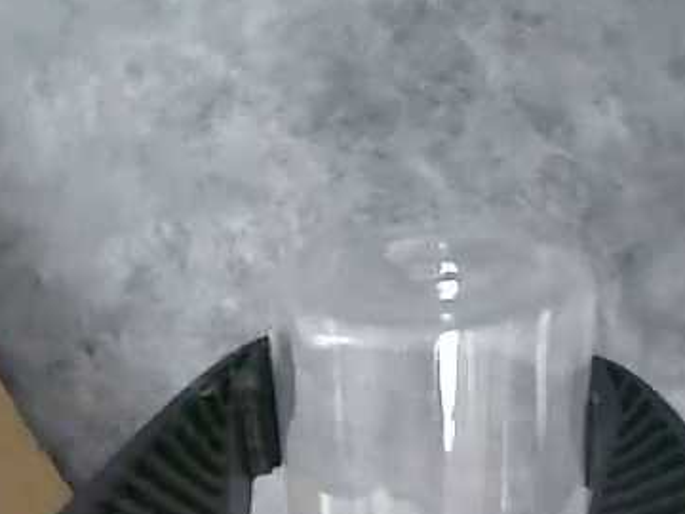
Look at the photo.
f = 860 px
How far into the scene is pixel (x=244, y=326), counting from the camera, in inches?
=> Maybe 6.8 in.
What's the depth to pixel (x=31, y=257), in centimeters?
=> I'd say 17.9 cm.
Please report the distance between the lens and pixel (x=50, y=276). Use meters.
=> Roughly 0.179 m.
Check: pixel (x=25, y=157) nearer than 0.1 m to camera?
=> no
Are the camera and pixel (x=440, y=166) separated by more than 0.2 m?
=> no
